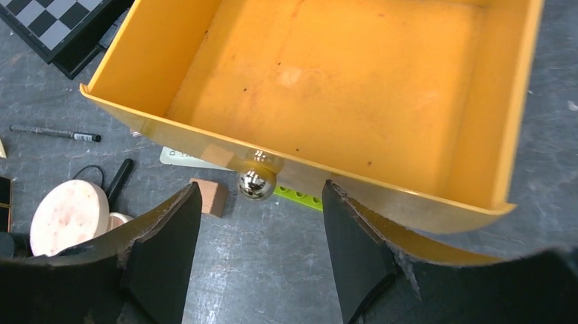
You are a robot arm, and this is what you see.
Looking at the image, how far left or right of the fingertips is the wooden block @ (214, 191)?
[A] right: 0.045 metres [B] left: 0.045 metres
B
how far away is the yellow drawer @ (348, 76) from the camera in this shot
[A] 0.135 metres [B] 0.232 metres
B
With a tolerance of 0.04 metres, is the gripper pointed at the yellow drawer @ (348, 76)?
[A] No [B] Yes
A
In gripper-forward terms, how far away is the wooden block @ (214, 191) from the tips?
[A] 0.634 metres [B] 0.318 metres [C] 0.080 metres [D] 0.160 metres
C
